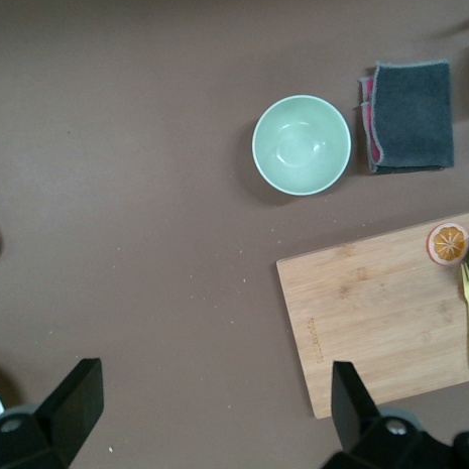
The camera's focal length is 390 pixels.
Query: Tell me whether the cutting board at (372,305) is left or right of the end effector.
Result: right
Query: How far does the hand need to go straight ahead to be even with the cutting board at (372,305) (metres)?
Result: 0.36 m from the fingertips.
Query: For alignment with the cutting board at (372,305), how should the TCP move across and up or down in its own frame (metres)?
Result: Move the gripper 0.19 m right and 0.09 m down.
